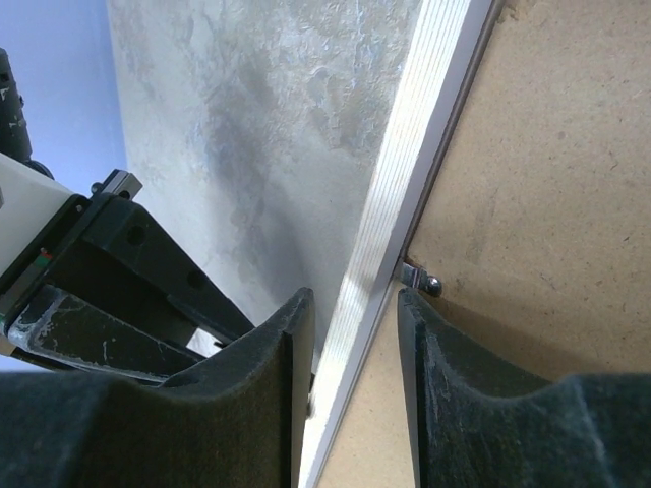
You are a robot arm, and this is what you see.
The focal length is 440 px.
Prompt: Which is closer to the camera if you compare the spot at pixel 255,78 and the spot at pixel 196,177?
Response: spot at pixel 255,78

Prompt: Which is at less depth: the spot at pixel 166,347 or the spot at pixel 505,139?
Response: spot at pixel 505,139

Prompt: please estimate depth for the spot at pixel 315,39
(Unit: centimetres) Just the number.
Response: 17.7

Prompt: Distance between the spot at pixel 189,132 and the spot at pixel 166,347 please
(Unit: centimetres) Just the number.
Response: 17.9

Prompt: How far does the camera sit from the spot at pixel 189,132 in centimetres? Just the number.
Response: 31.4

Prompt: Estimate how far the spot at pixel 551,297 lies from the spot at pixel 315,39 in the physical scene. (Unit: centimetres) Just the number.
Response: 13.3

